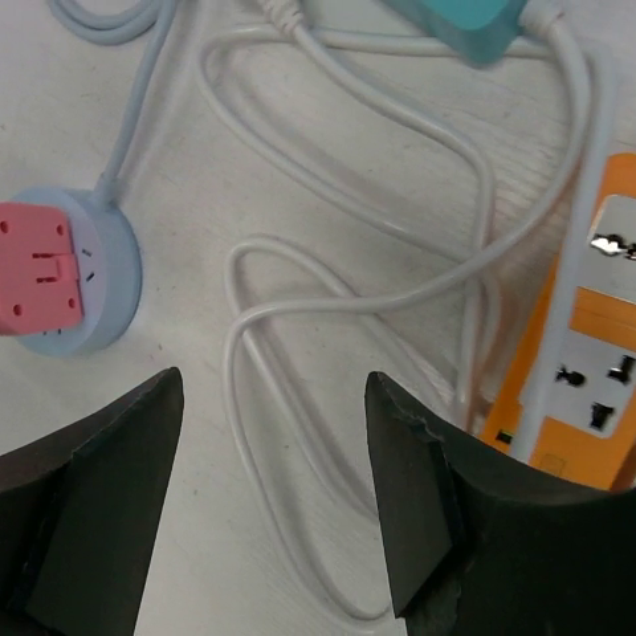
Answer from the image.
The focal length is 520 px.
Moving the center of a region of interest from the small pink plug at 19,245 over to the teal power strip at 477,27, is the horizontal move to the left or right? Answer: Right
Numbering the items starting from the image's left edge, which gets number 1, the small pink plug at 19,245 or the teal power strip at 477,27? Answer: The small pink plug
